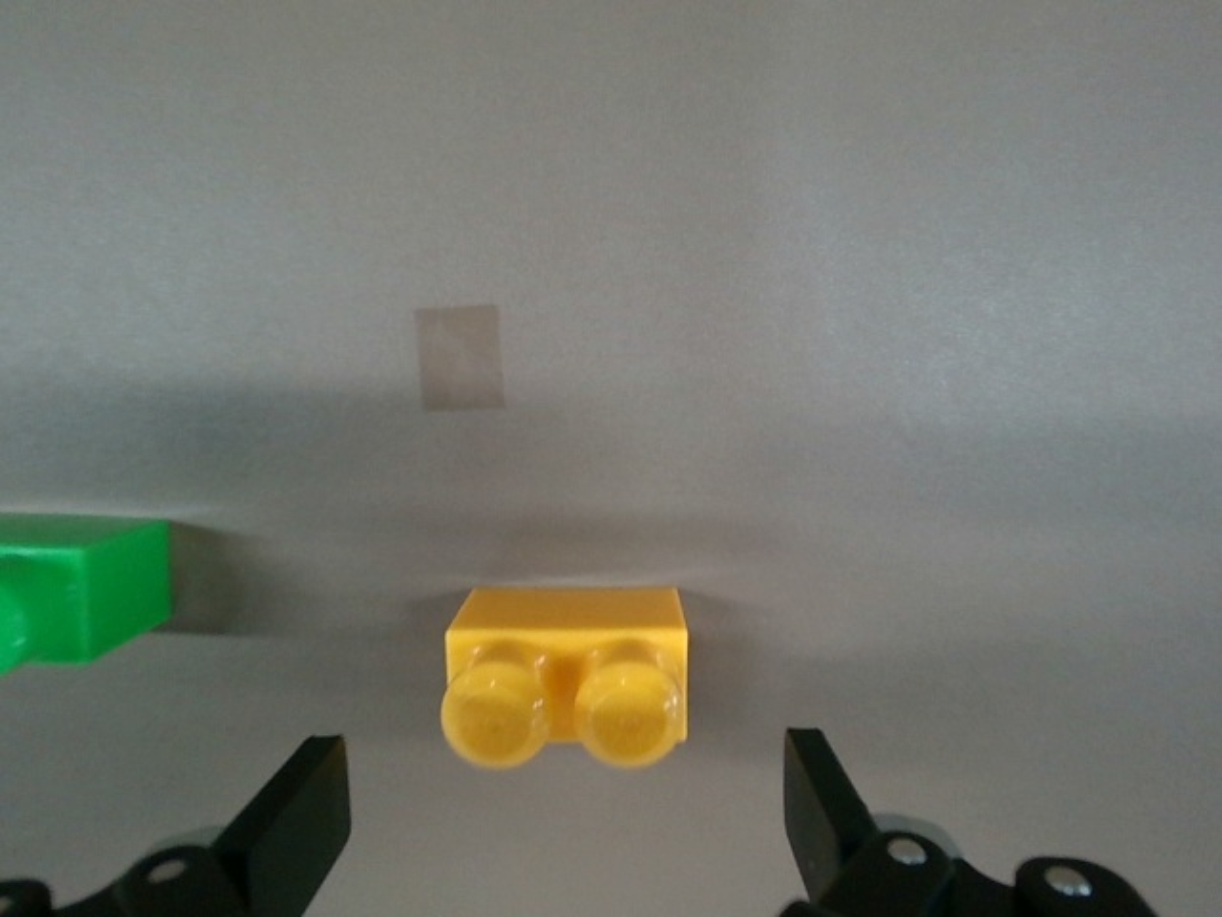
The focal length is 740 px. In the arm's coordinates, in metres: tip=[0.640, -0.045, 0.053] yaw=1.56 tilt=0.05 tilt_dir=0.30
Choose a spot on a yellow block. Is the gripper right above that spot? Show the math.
Yellow block: pixel (583, 667)
Spot straight below the gripper: (572, 722)
Gap right in the picture ≈ 0.003 m
Gap up in the picture ≈ 0.007 m
Picture right, in the arm's axes = (cos(yaw), sin(yaw)) = (cos(1.56), sin(1.56)) = (0.011, 1.000)
Picture up, in the arm's axes = (-sin(yaw), cos(yaw)) = (-1.000, 0.011)
Move = gap right · picture right + gap up · picture up = 0.003 · (0.011, 1.000) + 0.007 · (-1.000, 0.011) = (-0.007, 0.003) m
New position = tip + move = (0.640, -0.045) + (-0.007, 0.003) = (0.633, -0.042) m
Distance to move = √((-0.007)² + 0.003²) = 0.008 m
Lined up (within 0.02 m)? 0.008 < 0.02, so yes
